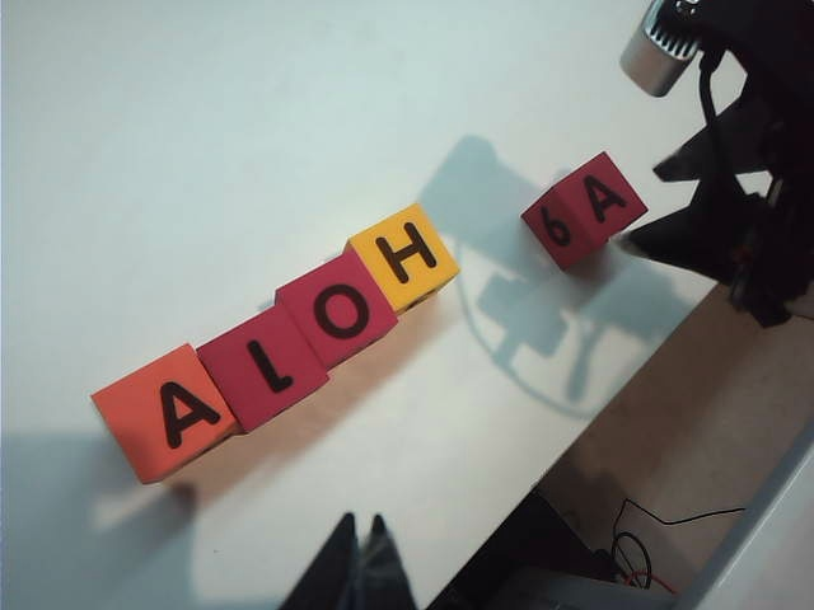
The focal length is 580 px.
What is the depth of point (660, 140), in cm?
47.4
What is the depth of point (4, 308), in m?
0.325
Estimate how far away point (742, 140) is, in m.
0.300
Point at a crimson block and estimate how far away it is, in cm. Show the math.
Location: (263, 367)
Edge pixels: (220, 392), (306, 340)
Apparent span = √((306 − 220)² + (392 − 340)²) = 100 px
Actual span ≈ 5.0 cm
Distance from the camera = focal length × actual span / apparent span = 580 × 5.0 / 100 = 29.0 cm
